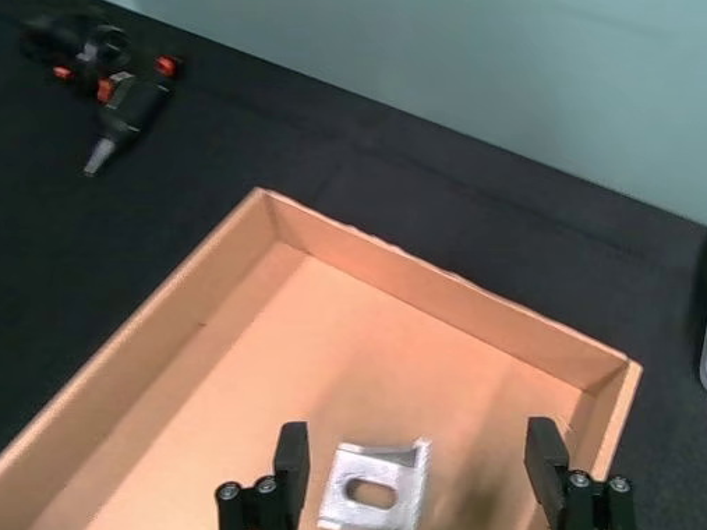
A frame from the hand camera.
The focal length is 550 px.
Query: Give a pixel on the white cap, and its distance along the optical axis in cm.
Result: No white cap in view
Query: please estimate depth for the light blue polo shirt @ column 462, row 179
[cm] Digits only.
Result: Not in frame
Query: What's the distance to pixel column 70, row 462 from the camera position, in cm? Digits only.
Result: 24.4
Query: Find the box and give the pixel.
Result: column 459, row 301
